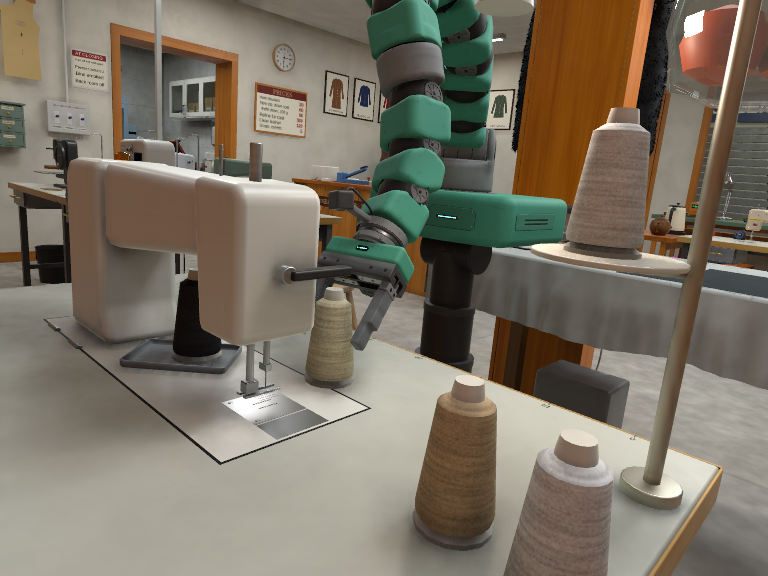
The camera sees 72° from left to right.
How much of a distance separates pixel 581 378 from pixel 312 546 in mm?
1893

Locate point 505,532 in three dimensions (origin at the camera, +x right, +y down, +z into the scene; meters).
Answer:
(0.091, 0.184, 0.397)

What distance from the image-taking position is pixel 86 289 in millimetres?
733

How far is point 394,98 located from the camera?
0.728m

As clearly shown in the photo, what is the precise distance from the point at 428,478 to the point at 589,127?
213.8cm

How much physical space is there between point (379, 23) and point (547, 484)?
639mm

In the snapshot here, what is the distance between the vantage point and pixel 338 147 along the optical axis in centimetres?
707.0

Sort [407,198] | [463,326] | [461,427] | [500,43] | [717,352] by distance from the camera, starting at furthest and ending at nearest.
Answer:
[500,43] > [717,352] > [463,326] > [407,198] > [461,427]

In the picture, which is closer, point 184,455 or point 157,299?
point 184,455

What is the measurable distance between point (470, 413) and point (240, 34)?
6.317 m

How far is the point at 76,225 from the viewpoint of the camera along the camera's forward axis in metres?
0.736

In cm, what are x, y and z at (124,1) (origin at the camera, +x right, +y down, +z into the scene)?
(-240.2, -265.1, 488.6)

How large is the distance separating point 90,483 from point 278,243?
250 mm

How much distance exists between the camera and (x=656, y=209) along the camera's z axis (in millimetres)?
5877

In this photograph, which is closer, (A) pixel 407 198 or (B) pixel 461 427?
(B) pixel 461 427

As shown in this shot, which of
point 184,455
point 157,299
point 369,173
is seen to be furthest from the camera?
point 369,173

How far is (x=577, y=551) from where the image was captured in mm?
292

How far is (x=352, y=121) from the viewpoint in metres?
7.154

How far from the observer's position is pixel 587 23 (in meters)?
2.151

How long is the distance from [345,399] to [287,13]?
634.2cm

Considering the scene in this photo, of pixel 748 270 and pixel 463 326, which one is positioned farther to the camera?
pixel 748 270

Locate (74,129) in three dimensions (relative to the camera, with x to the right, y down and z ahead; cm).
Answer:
(-278.0, -142.4, 474.2)

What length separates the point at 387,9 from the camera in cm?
71.1
